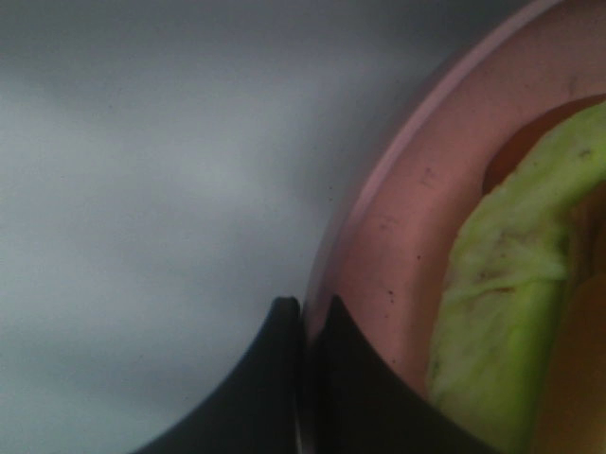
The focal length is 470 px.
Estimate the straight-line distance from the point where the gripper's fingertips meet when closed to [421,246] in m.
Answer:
0.039

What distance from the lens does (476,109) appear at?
123 mm

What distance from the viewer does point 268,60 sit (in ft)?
0.707

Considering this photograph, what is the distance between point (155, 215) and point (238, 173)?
1.66 inches

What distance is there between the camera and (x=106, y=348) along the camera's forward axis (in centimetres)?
22.4

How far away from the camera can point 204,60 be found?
0.680 feet

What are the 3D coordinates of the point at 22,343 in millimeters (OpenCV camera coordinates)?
(-124, 60, 211)

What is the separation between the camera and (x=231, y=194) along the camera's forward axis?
8.88 inches

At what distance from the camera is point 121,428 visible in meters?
0.237

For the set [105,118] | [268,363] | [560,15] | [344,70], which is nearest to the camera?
[268,363]

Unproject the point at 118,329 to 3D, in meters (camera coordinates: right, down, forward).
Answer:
(-0.086, 0.057, 0.224)

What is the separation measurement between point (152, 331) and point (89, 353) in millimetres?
29

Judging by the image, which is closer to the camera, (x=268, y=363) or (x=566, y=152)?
(x=268, y=363)

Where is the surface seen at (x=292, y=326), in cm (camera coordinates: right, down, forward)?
(-0.2, 2.5, 10.0)

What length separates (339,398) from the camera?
2.94 inches

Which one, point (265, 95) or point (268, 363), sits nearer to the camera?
point (268, 363)

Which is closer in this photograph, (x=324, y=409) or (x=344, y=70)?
(x=324, y=409)

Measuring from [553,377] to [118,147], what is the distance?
0.589 ft

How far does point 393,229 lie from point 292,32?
0.128 meters

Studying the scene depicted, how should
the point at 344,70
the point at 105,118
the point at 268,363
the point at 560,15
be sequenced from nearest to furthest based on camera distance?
1. the point at 268,363
2. the point at 560,15
3. the point at 105,118
4. the point at 344,70

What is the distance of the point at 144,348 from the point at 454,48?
0.215m

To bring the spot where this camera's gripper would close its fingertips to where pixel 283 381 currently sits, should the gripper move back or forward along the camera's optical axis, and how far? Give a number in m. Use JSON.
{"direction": "back", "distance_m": 0.041}

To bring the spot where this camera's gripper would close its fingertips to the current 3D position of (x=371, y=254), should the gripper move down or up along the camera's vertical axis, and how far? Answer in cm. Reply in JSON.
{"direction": "up", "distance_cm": 1.9}

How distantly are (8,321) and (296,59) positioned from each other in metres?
0.172

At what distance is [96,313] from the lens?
219 mm

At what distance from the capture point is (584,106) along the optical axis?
12.9 cm

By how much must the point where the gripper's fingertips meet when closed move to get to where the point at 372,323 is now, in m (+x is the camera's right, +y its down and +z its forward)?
(0.019, 0.000, 0.009)
